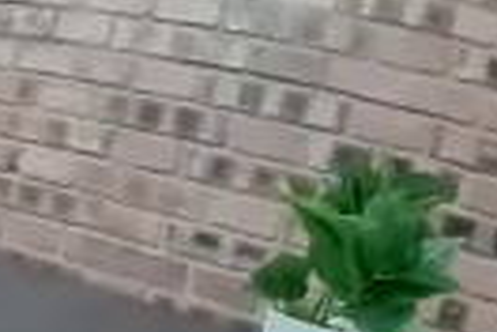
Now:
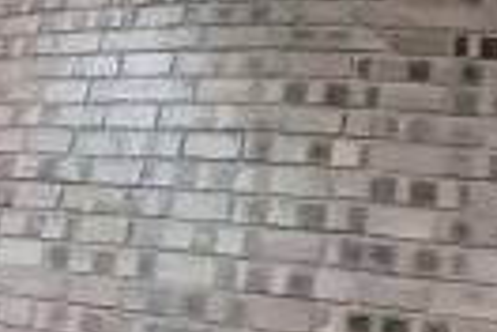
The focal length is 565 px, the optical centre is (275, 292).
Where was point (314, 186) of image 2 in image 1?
out of view
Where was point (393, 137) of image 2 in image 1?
out of view
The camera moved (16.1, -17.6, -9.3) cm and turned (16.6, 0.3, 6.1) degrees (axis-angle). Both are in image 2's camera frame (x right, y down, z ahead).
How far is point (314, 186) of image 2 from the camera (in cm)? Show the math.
Match in image 1: out of view, so can't triangulate
Depth ~ 97.8 cm
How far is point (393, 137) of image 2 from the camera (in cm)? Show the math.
Match in image 1: out of view, so can't triangulate
Depth ~ 96.6 cm
